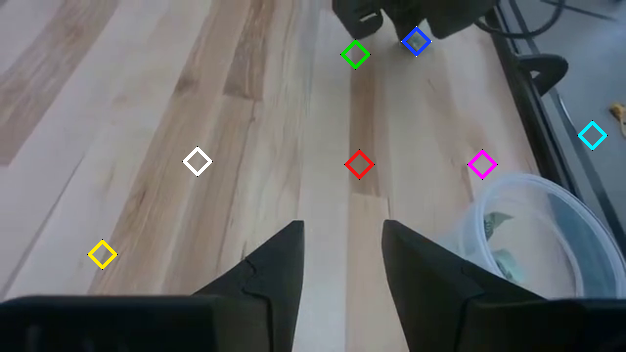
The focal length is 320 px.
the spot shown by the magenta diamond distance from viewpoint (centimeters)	33.9
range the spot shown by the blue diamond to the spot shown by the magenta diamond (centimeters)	19.3
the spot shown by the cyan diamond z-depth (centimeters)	186.4
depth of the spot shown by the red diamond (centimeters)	30.3
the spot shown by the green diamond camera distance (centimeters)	38.4
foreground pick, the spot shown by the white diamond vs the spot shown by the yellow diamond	spot shown by the yellow diamond
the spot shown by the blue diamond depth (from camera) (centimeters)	42.3
